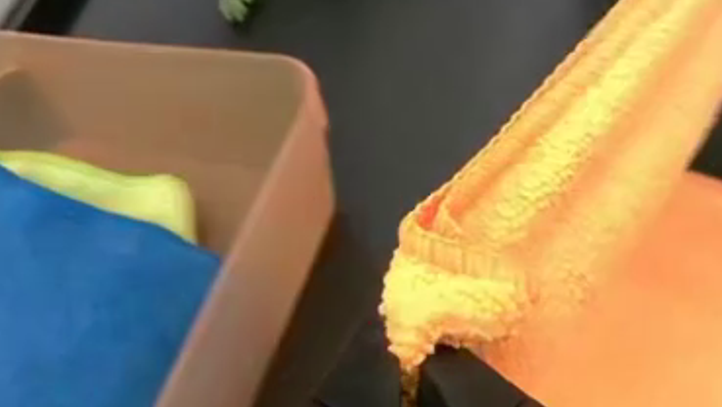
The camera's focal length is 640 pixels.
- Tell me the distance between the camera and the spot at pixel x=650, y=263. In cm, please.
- About 22.9 centimeters.
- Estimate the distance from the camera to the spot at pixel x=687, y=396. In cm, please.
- About 20.2 centimeters.
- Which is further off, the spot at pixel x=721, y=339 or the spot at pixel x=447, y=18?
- The spot at pixel x=447, y=18.
